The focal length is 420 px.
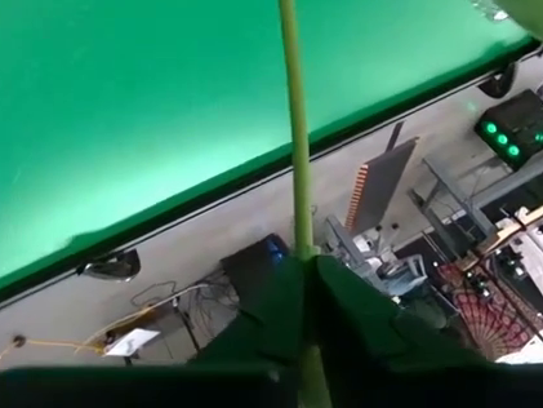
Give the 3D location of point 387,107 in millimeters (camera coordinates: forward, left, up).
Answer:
(584, -159, 132)

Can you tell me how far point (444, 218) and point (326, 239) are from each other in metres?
1.011

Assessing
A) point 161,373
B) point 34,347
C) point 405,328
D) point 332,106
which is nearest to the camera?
point 161,373

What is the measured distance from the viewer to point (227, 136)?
17.89 inches

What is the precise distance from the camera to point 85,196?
0.412 meters

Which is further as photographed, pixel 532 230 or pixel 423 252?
pixel 423 252

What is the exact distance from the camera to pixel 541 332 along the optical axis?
3.355 m

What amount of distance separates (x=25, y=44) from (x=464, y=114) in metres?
3.128

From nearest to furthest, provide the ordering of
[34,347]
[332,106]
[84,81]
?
[84,81] < [332,106] < [34,347]

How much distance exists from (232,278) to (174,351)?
901 millimetres

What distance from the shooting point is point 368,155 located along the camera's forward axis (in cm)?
266.4

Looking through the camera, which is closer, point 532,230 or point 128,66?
point 128,66

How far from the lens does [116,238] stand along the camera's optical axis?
19.37 inches

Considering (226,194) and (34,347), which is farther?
(34,347)

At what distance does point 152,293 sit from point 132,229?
2357mm

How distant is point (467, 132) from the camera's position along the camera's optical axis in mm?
3261

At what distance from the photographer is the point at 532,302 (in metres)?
3.356

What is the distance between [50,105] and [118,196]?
0.473 feet

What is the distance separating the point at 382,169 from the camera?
2.940 meters

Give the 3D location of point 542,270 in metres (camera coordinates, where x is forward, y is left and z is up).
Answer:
(3.375, -2.146, -0.527)

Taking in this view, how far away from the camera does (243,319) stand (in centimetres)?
7.1

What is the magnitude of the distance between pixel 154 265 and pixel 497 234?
92.80 inches

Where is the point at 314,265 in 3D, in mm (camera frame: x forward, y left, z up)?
(99, -10, -14)
